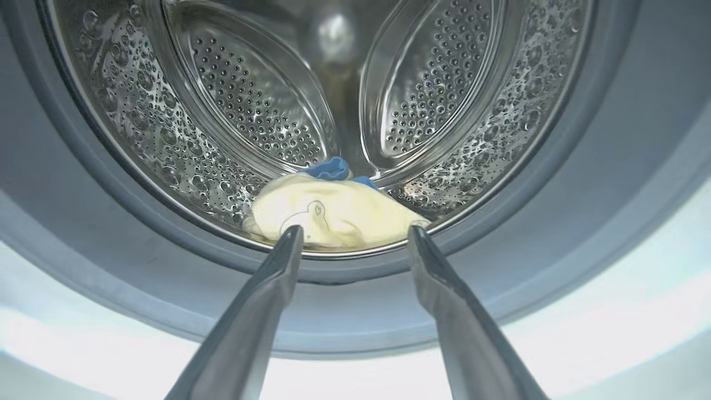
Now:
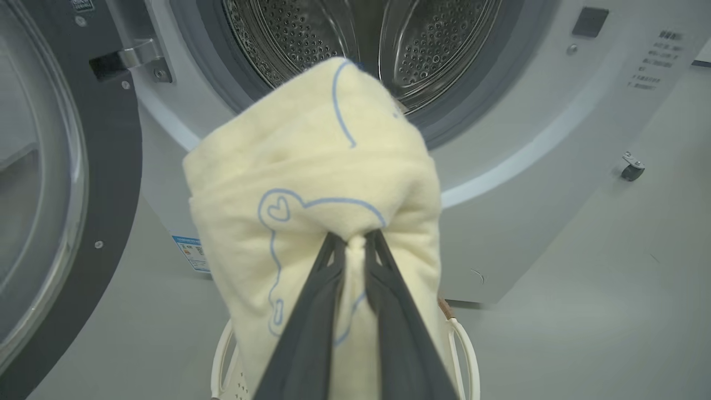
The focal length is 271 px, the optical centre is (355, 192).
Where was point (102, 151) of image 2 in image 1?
out of view
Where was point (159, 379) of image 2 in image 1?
out of view
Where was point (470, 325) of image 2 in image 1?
out of view
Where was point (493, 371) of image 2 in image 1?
out of view
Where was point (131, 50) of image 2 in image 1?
out of view
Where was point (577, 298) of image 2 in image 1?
out of view
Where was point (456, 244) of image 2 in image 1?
out of view
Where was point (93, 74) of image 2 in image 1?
out of view
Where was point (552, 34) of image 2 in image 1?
out of view
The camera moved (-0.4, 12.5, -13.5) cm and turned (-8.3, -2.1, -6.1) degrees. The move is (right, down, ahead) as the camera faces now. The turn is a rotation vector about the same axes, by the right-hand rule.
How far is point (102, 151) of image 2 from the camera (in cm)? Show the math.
Match in image 1: out of view, so can't triangulate
Depth by eye ≈ 22.1 cm
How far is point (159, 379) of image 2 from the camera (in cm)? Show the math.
Match in image 1: out of view, so can't triangulate
Depth by eye ≈ 40.8 cm
